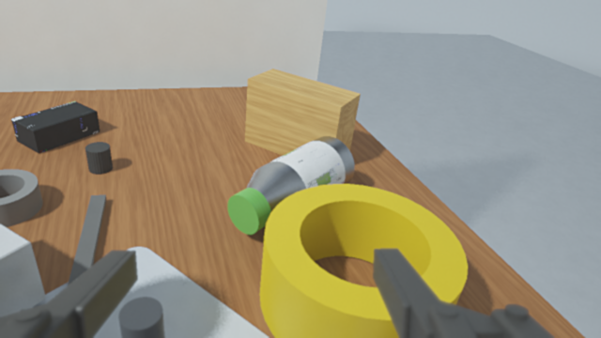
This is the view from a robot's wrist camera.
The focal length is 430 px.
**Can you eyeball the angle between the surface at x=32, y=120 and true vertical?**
90 degrees.

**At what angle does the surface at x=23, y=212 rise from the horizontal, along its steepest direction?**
90 degrees.

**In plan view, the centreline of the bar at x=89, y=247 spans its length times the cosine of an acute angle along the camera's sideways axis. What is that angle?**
75 degrees.

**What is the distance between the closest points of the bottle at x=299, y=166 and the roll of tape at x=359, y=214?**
1 cm.

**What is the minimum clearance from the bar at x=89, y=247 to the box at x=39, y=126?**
10 cm.

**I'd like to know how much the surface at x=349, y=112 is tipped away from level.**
90 degrees.

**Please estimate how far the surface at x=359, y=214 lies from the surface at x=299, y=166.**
6 cm.

